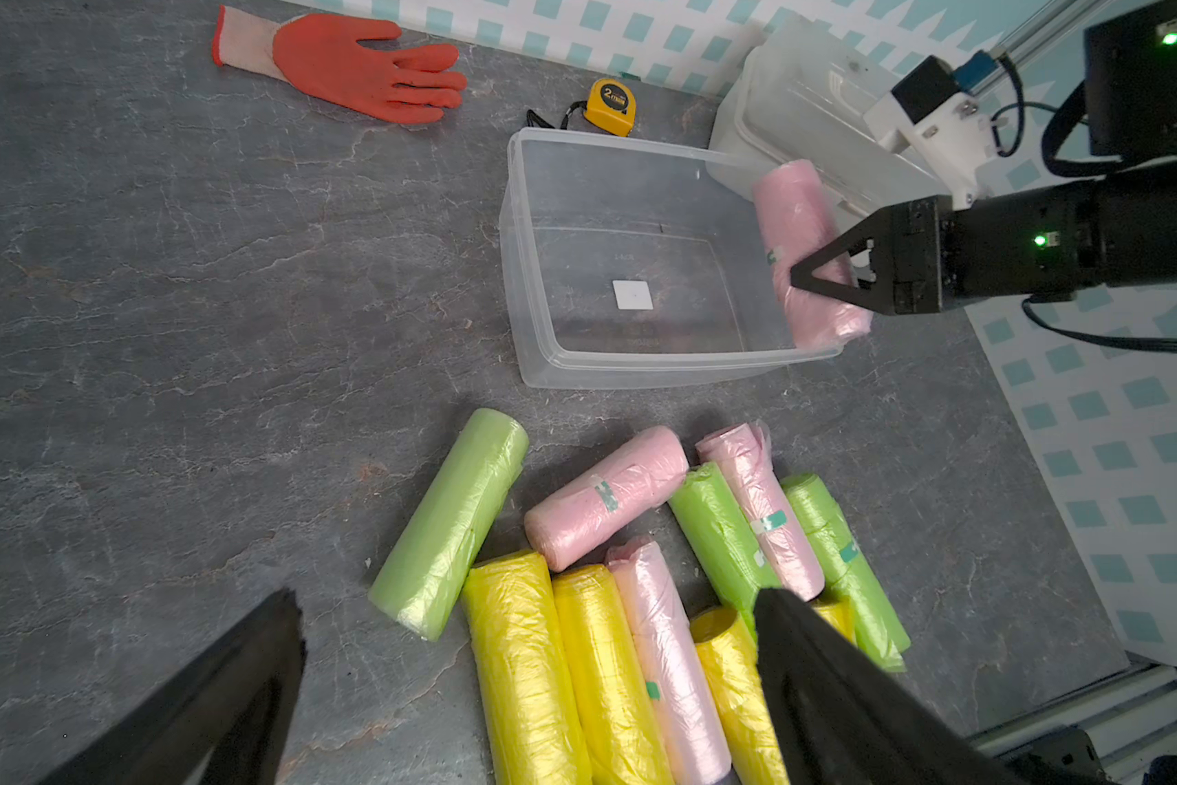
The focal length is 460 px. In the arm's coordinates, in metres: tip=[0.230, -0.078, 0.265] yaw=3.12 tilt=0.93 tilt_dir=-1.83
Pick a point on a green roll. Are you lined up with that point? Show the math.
Green roll: at (417, 583)
Going straight down, the gripper lands at: (419, 597)
Offset right in the image ≈ -0.001 m
Offset up in the image ≈ 0.008 m
Image right, in the arm's axes = (cos(yaw), sin(yaw)) = (cos(3.12), sin(3.12)) = (-1.000, 0.022)
Image up, in the arm's axes = (-sin(yaw), cos(yaw)) = (-0.022, -1.000)
Move = offset right × image right + offset up × image up = -0.001 × (-1.000, 0.022) + 0.008 × (-0.022, -1.000) = (0.001, -0.008) m
Goal = tip + move = (0.230, -0.078) + (0.001, -0.008) = (0.231, -0.086) m
Length of the move = √(0.001² + (-0.008)²) = 0.008 m
Lined up (within 0.02 m)? 0.008 < 0.02, so yes
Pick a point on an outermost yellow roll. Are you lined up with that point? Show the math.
Outermost yellow roll: at (537, 740)
Going straight down, the gripper lands at: (419, 597)
Offset right in the image ≈ 0.075 m
Offset up in the image ≈ -0.071 m
Image right, in the arm's axes = (cos(yaw), sin(yaw)) = (cos(3.12), sin(3.12)) = (-1.000, 0.022)
Image up, in the arm's axes = (-sin(yaw), cos(yaw)) = (-0.022, -1.000)
Move = offset right × image right + offset up × image up = 0.075 × (-1.000, 0.022) + (-0.071) × (-0.022, -1.000) = (-0.073, 0.073) m
Goal = tip + move = (0.230, -0.078) + (-0.073, 0.073) = (0.157, -0.005) m
Length of the move = √((-0.073)² + 0.073²) = 0.103 m
Lined up (within 0.02 m)? 0.103 ≥ 0.02, so no
